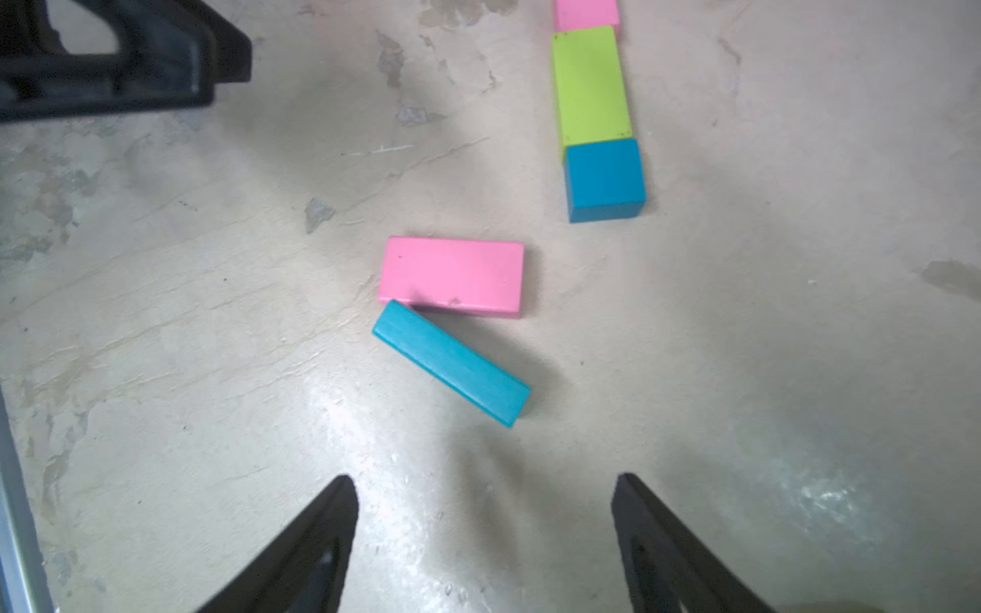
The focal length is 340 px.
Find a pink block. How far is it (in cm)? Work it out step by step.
Position in the image: (437, 273)
Edges: (382, 270), (521, 280)
Size in pixels = √((521 - 382)² + (280 - 270)²) = 139 px
True size ≈ 5.9 cm
Distance = focal length · true size / size in pixels = 340 · 5.9 / 139 = 14.4 cm
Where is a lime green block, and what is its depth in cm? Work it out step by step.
Position in the image: (590, 94)
Edges: (556, 94), (624, 84)
Size in pixels = √((624 - 556)² + (94 - 84)²) = 69 px
True size ≈ 3.1 cm
Distance = focal length · true size / size in pixels = 340 · 3.1 / 69 = 15.3 cm
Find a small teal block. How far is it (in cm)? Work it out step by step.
Position in the image: (403, 328)
Edges: (380, 316), (521, 409)
Size in pixels = √((521 - 380)² + (409 - 316)²) = 169 px
True size ≈ 6.3 cm
Distance = focal length · true size / size in pixels = 340 · 6.3 / 169 = 12.7 cm
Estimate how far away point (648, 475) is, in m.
0.13
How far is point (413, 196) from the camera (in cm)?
17.2
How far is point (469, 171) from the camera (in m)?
0.17
